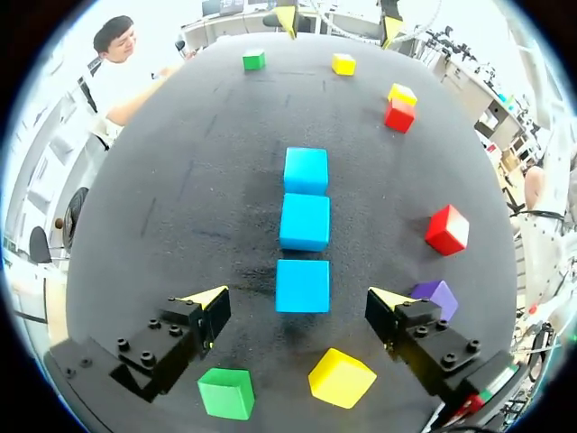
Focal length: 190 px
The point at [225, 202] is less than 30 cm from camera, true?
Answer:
yep
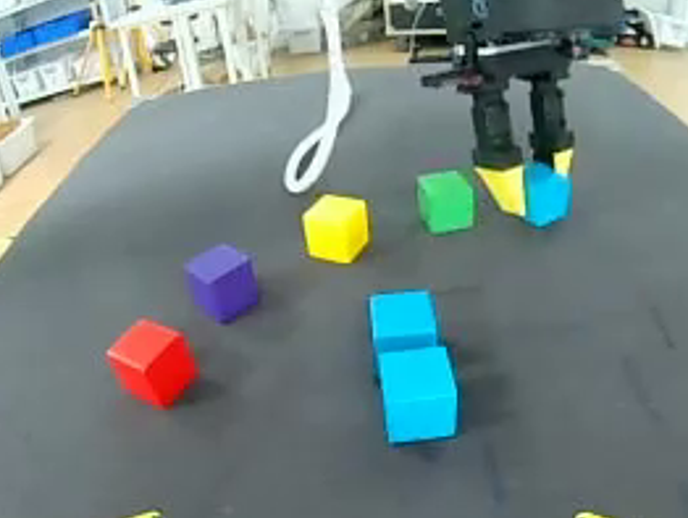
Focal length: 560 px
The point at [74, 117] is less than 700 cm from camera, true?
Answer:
yep
